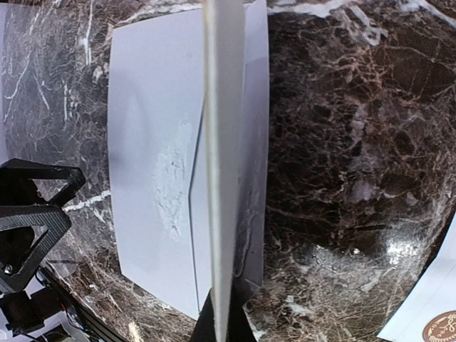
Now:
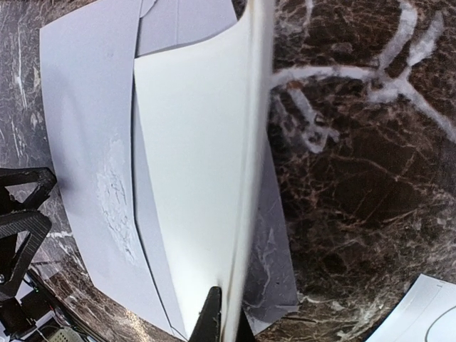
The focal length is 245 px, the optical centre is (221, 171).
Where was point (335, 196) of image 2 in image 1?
[393, 76]
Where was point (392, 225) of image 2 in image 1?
[440, 99]
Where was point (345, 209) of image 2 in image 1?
[403, 86]
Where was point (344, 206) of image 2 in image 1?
[402, 85]
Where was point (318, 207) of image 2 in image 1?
[383, 87]
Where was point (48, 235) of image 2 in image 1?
[82, 205]
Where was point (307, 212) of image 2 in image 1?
[375, 93]
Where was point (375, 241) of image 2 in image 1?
[431, 115]
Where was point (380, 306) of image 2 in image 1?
[449, 195]
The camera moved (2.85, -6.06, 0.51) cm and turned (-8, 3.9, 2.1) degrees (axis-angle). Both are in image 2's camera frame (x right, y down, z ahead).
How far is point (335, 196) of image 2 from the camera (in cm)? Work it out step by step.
Same point in image 1: (393, 76)
Lens distortion: too large to triangulate
Estimated depth ≈ 7.2 cm
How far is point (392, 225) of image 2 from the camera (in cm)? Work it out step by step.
Same point in image 1: (440, 99)
Lens distortion: too large to triangulate
Estimated depth ≈ 6.5 cm
